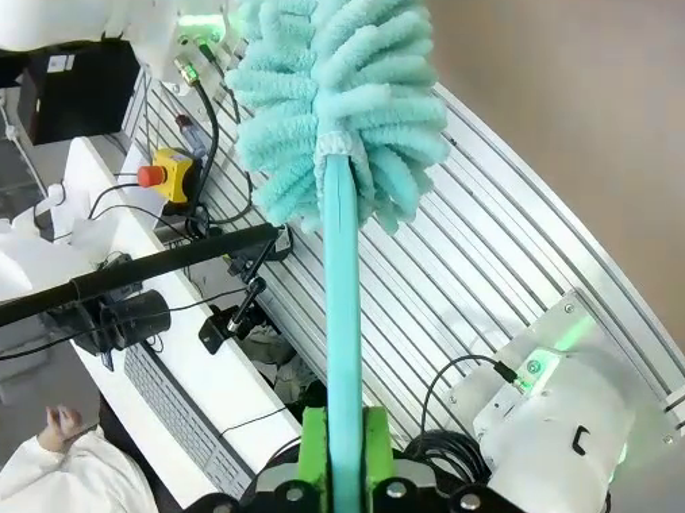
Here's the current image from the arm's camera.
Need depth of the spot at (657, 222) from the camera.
The depth is 32.6 centimetres.

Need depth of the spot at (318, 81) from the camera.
The depth is 13.3 centimetres.

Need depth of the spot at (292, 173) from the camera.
The depth is 13.9 centimetres.

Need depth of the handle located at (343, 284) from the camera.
The depth is 12.6 centimetres.

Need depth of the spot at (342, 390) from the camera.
The depth is 12.1 centimetres.

